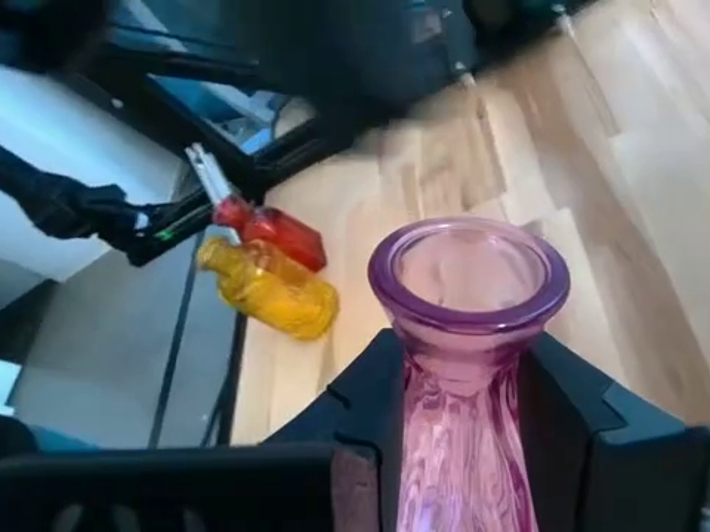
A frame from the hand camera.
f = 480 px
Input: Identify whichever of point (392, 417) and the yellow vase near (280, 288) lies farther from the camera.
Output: the yellow vase near (280, 288)
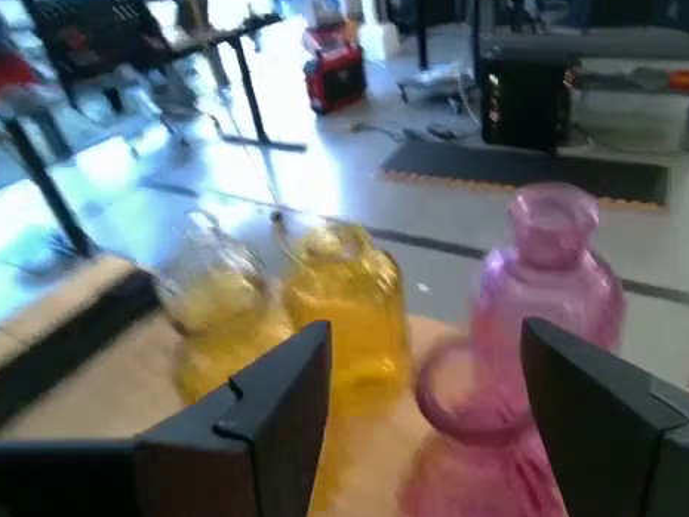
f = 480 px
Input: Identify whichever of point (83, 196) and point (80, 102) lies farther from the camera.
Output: point (83, 196)
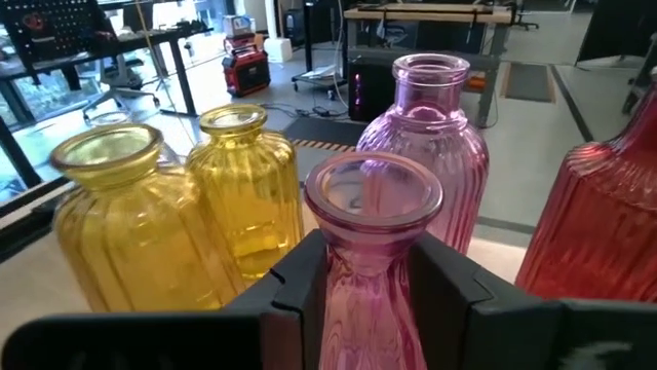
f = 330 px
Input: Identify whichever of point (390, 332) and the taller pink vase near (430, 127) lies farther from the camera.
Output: the taller pink vase near (430, 127)
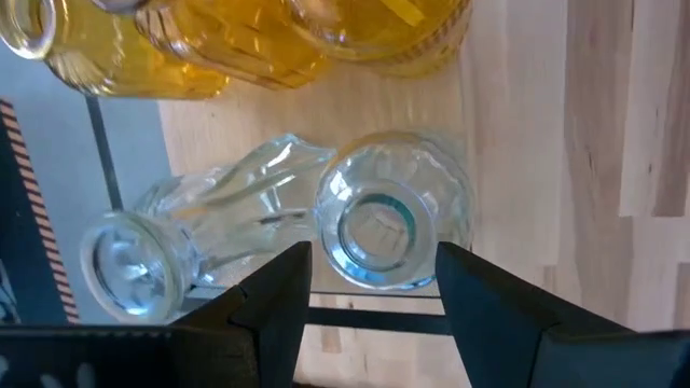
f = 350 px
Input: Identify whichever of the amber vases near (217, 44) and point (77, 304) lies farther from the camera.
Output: point (77, 304)
